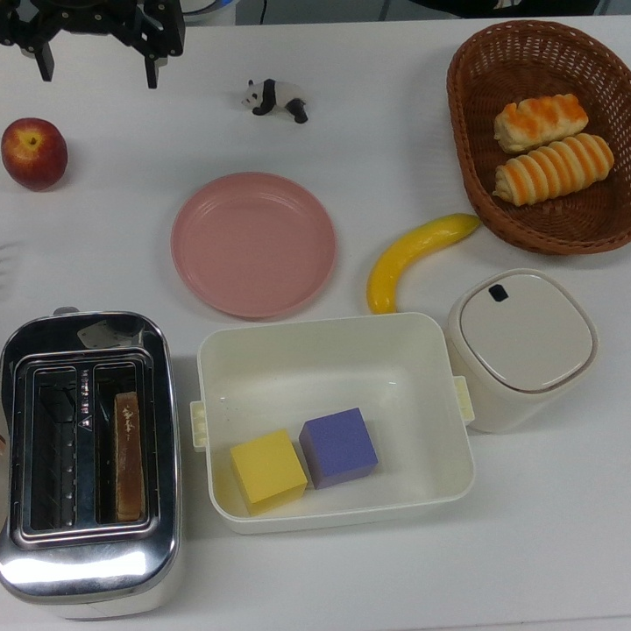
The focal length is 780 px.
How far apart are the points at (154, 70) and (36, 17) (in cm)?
10.5
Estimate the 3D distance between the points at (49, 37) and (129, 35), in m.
0.066
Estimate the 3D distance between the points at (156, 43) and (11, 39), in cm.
11.9
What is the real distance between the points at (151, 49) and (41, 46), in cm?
9.7
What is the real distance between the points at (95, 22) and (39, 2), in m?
0.044
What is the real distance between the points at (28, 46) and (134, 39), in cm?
9.3
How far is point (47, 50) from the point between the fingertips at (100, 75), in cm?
4.9
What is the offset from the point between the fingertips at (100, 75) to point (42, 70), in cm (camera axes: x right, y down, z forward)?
-4.7, 0.1, -1.8
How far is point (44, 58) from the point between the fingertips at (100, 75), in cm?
5.1
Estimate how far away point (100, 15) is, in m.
0.601
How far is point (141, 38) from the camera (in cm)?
63.3
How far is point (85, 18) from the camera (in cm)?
61.6
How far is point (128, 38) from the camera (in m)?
0.625
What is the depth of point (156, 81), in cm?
68.3
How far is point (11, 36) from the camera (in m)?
0.638
